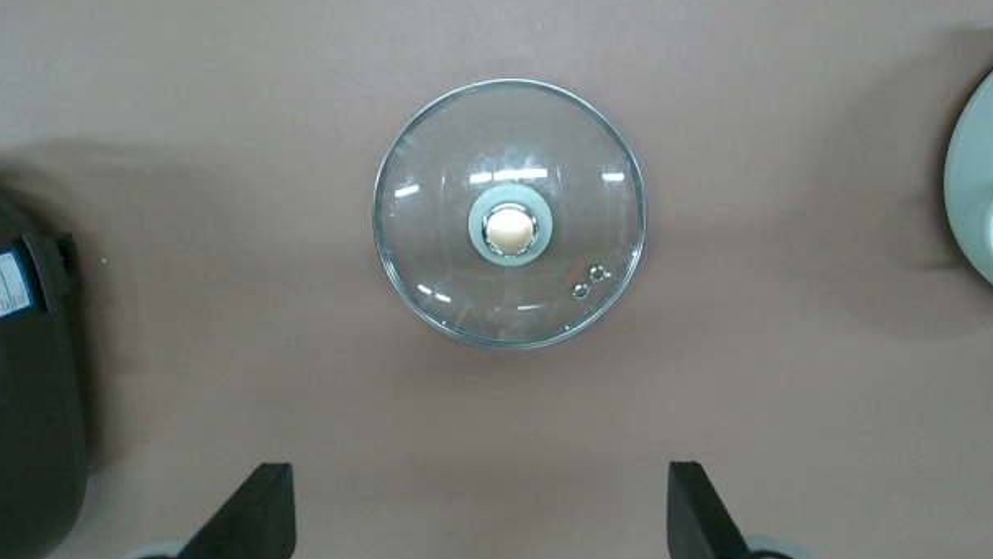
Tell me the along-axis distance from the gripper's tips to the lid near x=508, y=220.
~38.1 cm
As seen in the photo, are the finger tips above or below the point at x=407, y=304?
below
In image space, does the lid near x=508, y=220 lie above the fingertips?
yes
